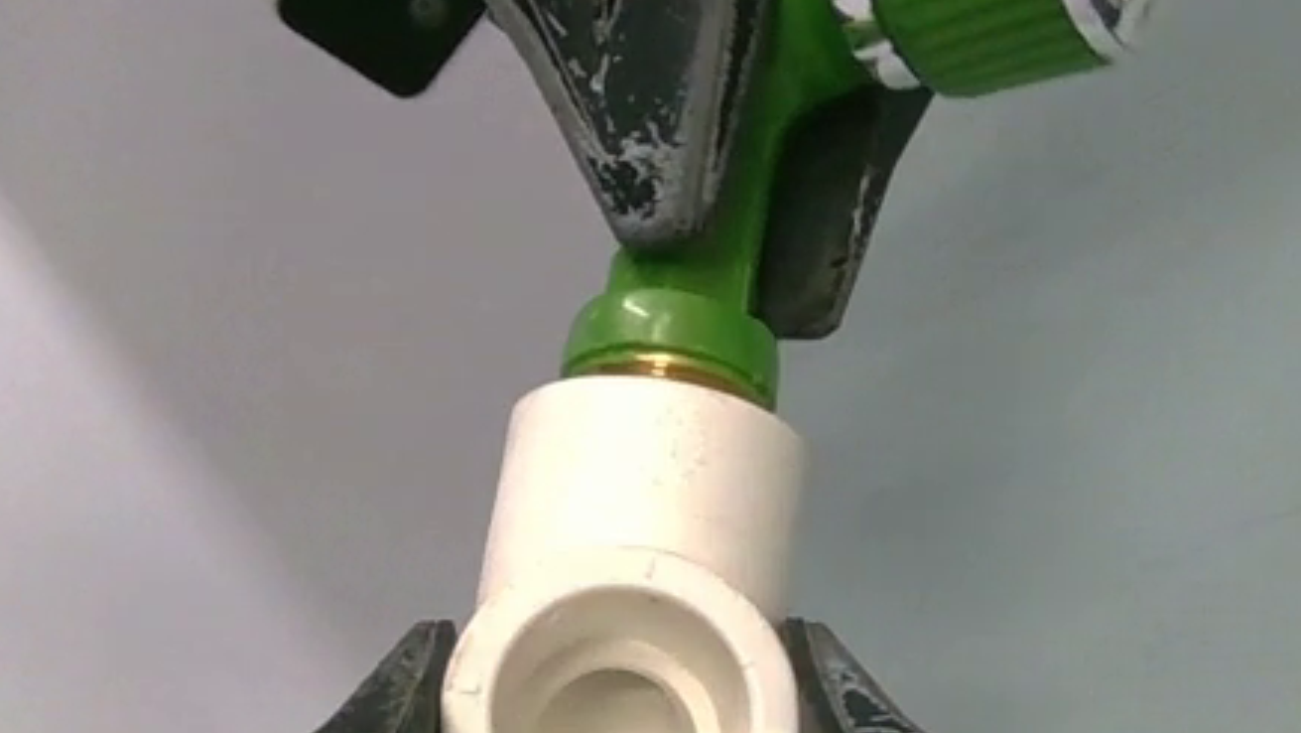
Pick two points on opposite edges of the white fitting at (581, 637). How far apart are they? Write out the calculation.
Physical size: about 3.0 cm
Endpoints: (463, 635), (779, 642)
Size in pixels = sqrt((779 - 463)^2 + (642 - 635)^2) = 316 px
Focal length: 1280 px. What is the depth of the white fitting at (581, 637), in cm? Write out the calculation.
Depth = focal length * physical size / size in pixels = 1280 * 3.0 / 316 = 12.2 cm
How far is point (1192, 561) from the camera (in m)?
0.49
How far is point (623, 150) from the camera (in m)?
0.16
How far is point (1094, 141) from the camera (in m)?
0.61
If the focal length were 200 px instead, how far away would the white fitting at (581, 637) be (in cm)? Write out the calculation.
Depth = focal length * physical size / size in pixels = 200 * 3.0 / 316 = 1.9 cm
